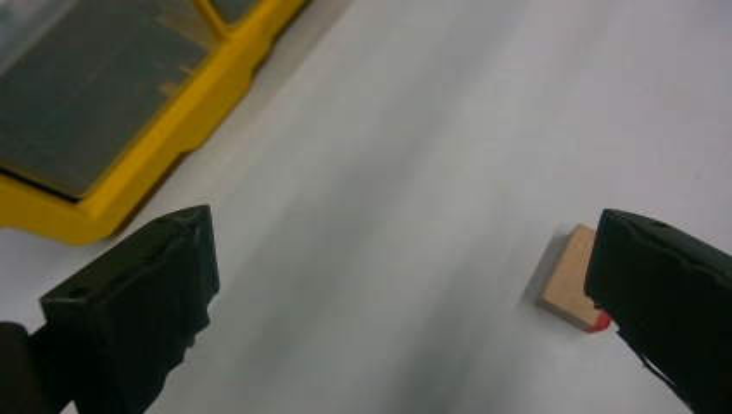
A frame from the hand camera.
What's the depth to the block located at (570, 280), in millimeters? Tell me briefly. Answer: Measured from the camera, the block located at (570, 280) is 145 mm away.
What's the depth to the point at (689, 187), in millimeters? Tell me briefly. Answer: Measured from the camera, the point at (689, 187) is 163 mm away.
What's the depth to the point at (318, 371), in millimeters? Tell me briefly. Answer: Measured from the camera, the point at (318, 371) is 165 mm away.
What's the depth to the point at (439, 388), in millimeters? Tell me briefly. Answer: Measured from the camera, the point at (439, 388) is 154 mm away.
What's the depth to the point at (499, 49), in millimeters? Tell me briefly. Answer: Measured from the camera, the point at (499, 49) is 210 mm away.
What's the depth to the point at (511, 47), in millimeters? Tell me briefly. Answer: Measured from the camera, the point at (511, 47) is 209 mm away.
